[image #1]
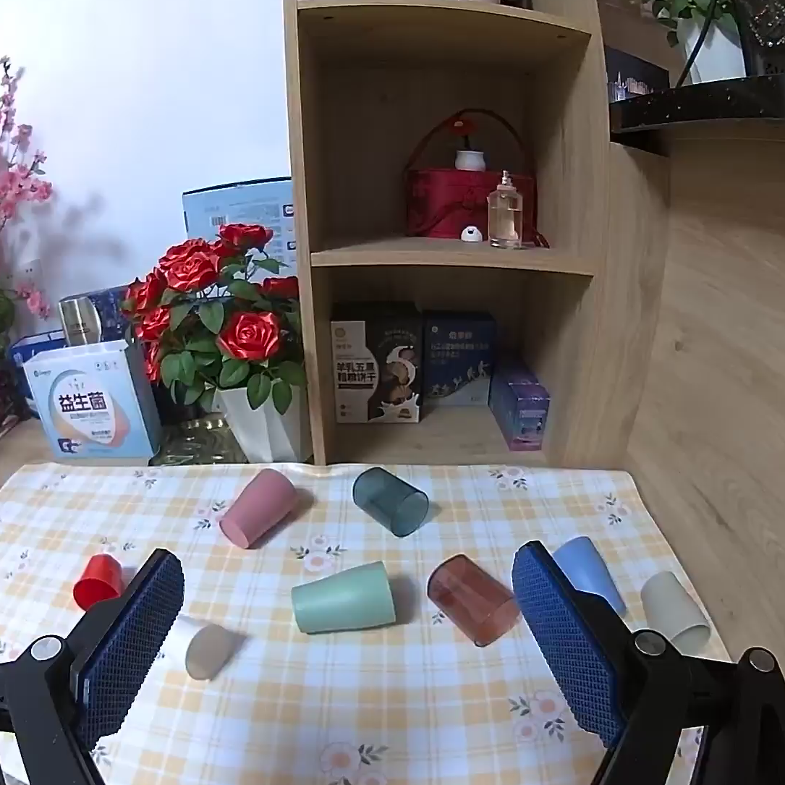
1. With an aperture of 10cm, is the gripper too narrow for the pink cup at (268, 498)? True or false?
false
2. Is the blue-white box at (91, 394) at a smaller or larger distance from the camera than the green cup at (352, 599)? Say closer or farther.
farther
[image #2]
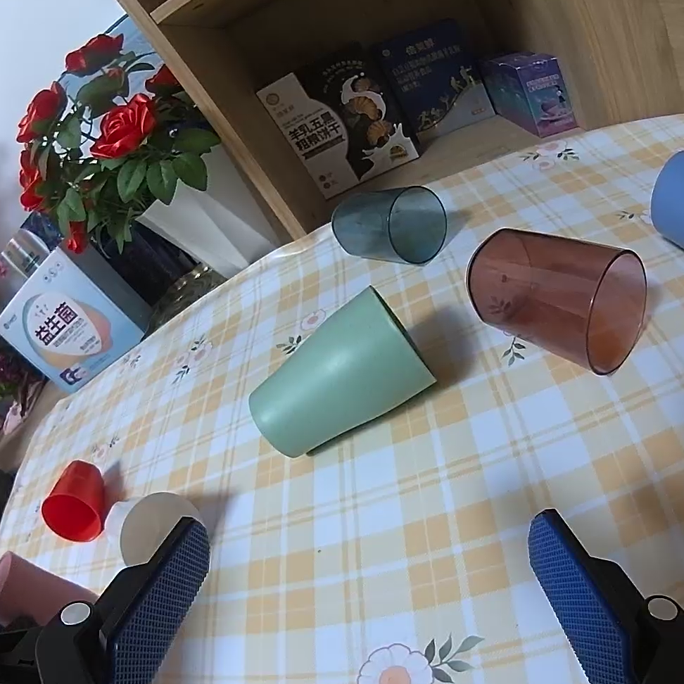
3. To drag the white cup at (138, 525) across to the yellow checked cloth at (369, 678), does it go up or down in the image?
down
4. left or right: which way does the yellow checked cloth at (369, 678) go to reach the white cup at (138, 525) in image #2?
left
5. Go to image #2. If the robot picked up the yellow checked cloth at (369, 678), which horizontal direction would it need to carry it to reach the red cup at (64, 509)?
left
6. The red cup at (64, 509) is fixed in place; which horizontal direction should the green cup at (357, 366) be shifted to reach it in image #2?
left
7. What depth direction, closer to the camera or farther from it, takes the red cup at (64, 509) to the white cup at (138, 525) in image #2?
closer
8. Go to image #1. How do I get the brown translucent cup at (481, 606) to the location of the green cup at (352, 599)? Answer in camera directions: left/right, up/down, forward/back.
left by 13.2cm / up by 0.3cm / forward by 2.7cm
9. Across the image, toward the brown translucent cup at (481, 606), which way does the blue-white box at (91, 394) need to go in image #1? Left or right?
right
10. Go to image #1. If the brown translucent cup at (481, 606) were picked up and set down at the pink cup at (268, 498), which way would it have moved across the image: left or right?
left
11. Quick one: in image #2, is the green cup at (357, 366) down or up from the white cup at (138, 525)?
up
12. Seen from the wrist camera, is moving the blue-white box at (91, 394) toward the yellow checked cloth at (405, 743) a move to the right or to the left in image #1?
right
